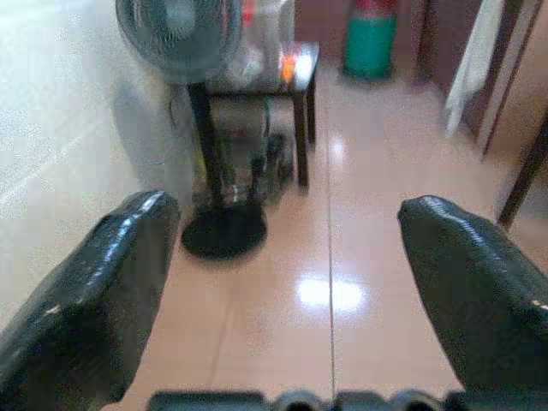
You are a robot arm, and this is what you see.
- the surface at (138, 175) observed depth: 97.2 cm
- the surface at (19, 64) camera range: 60.4 cm
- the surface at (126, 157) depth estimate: 91.7 cm
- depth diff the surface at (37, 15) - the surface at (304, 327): -26.9 cm
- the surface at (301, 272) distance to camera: 103.3 cm
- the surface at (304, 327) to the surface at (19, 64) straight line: 82.5 cm
